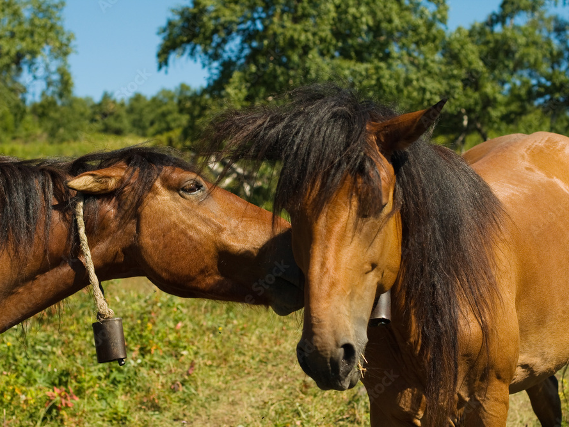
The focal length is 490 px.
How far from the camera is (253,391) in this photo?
476 centimetres

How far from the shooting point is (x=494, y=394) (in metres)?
2.27

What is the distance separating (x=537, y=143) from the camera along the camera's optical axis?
353 centimetres

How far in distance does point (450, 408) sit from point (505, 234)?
34.3 inches

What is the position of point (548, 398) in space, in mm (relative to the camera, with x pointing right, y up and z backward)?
(1989, -1392, -3703)

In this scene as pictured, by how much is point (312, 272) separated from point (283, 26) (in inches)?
464

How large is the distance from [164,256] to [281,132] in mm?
1051

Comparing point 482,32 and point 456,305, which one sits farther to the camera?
point 482,32

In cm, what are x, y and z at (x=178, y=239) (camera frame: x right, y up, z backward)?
(-57, -14, -263)

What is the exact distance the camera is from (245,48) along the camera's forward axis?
1314 cm

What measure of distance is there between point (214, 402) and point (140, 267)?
2.35m

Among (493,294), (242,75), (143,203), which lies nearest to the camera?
(493,294)

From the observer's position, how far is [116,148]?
293cm

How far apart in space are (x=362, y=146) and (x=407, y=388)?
1249mm

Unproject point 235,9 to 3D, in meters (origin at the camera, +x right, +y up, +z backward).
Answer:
(-1.24, 5.20, -12.53)

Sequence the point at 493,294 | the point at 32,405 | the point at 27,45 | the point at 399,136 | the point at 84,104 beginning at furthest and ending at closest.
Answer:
1. the point at 84,104
2. the point at 27,45
3. the point at 32,405
4. the point at 493,294
5. the point at 399,136

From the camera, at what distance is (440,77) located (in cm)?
1506

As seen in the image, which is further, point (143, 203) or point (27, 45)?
point (27, 45)

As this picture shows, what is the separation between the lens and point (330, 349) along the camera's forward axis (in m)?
1.66

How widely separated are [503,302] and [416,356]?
0.47 metres

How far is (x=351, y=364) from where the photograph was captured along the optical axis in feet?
5.63

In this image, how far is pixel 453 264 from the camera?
2138 millimetres

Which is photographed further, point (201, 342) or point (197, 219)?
point (201, 342)
